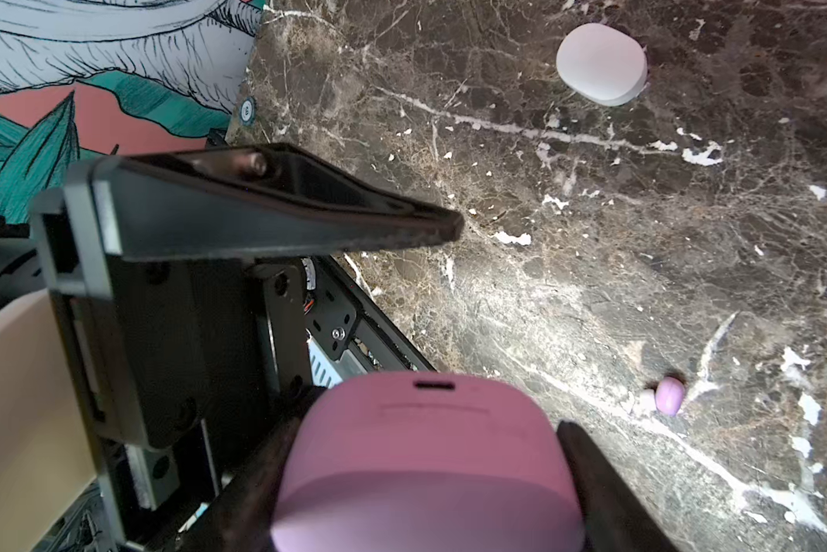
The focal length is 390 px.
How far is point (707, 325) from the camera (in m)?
0.245
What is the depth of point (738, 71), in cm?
23.9
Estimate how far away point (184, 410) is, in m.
0.111
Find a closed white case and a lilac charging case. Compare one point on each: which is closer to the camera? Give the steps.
Closed white case: pixel (603, 62), depth ≈ 26.1 cm
Lilac charging case: pixel (431, 470), depth ≈ 6.7 cm
Depths: 6.7 < 26.1
Closer to the camera: lilac charging case
